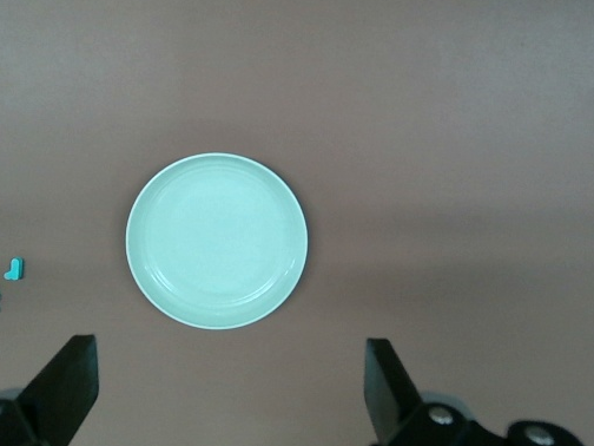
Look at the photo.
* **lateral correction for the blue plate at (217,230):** left
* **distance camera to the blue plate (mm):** 518
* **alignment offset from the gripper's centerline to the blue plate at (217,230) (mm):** left by 41, down by 36
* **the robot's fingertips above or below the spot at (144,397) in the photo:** above
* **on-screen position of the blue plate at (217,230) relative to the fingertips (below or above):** above
